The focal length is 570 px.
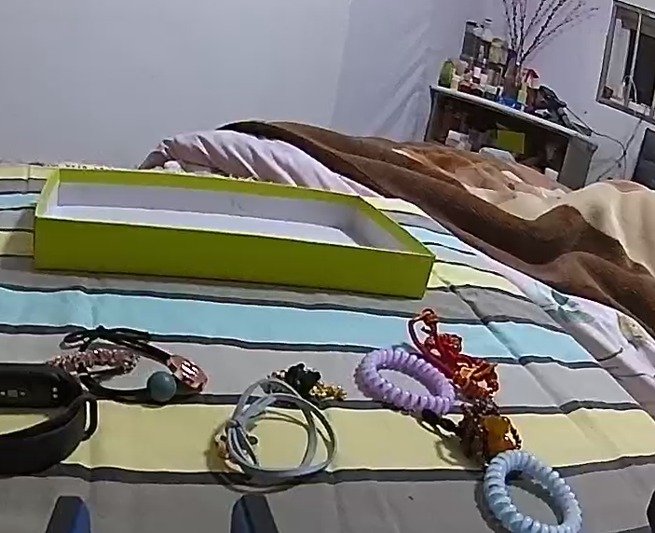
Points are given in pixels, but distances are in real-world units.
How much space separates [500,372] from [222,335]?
178mm

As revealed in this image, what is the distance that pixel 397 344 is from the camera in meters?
0.347

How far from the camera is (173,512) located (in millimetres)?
176

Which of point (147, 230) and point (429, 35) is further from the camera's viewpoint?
point (429, 35)

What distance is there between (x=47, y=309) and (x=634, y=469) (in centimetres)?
34.4

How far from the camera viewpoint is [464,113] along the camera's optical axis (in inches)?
106.48

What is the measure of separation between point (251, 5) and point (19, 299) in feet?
5.390

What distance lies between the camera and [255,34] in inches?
68.66

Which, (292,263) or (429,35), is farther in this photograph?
(429,35)

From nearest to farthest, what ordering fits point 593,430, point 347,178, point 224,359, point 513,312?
1. point 224,359
2. point 593,430
3. point 513,312
4. point 347,178

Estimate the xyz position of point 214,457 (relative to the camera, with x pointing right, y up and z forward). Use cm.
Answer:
(-4.2, -7.4, 21.1)

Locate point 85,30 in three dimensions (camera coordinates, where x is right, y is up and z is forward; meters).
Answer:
(-0.578, 0.641, 1.314)

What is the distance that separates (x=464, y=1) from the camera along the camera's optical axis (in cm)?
260.2

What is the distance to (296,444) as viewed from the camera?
233 millimetres

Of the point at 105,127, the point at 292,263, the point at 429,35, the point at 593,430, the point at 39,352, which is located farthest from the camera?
the point at 429,35

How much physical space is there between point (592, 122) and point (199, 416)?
2.817m

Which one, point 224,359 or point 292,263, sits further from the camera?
point 292,263

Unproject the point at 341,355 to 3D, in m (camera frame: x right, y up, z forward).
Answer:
(0.008, -0.048, 0.315)

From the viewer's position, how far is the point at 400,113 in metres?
2.494

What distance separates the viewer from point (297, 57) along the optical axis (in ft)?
6.276

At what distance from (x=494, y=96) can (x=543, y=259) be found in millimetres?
2002

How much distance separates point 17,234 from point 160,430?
0.785ft

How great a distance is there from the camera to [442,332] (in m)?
0.384
